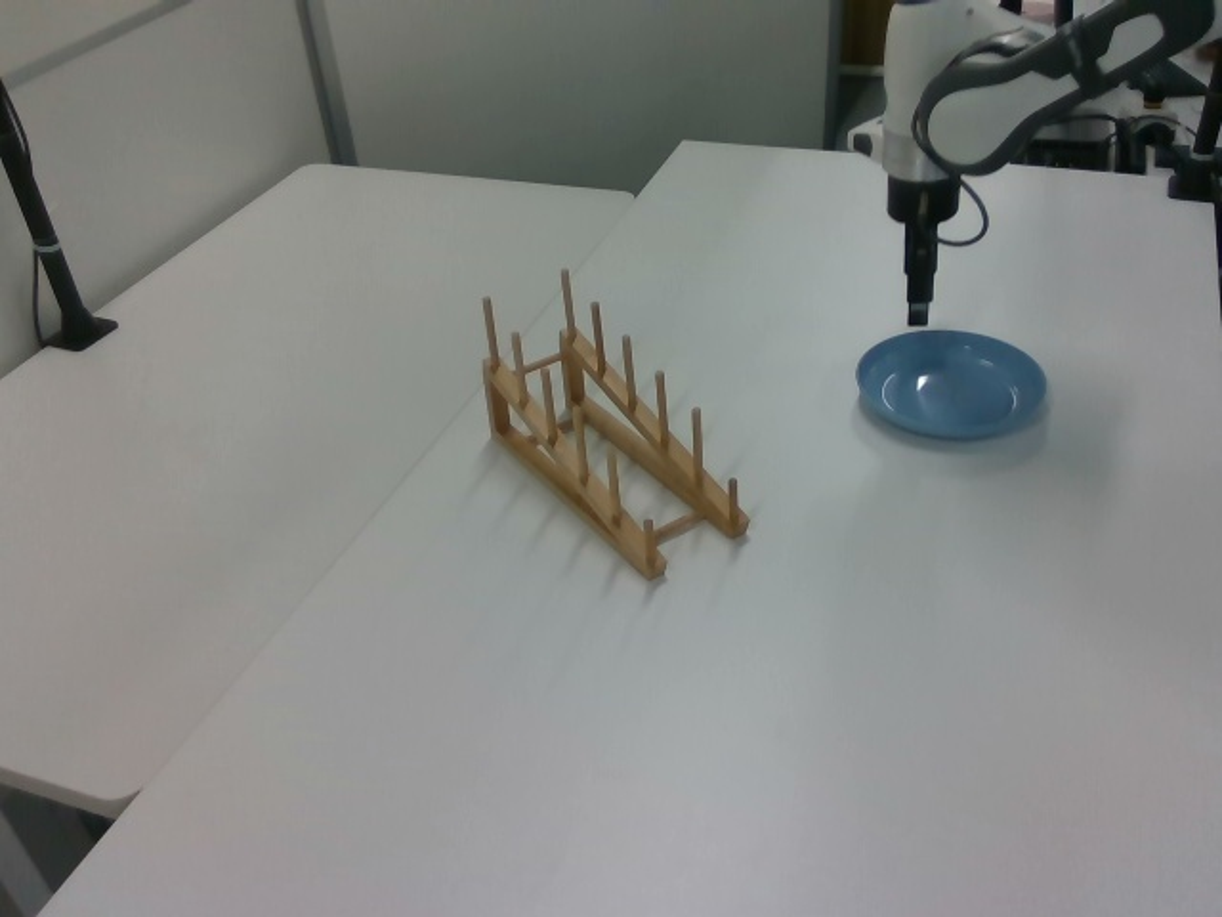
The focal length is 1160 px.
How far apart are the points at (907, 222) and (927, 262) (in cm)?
4.7
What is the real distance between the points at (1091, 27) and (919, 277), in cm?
33.1
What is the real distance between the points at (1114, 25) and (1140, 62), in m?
0.037
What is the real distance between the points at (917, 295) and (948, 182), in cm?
12.0
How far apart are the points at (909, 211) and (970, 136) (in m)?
0.192
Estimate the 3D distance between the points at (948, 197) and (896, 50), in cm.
16.9
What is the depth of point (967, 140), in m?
1.041
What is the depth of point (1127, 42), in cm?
94.3
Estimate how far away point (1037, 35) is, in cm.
108.2
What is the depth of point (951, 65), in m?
1.119
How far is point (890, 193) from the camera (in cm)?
123.9
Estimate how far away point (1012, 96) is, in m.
1.007
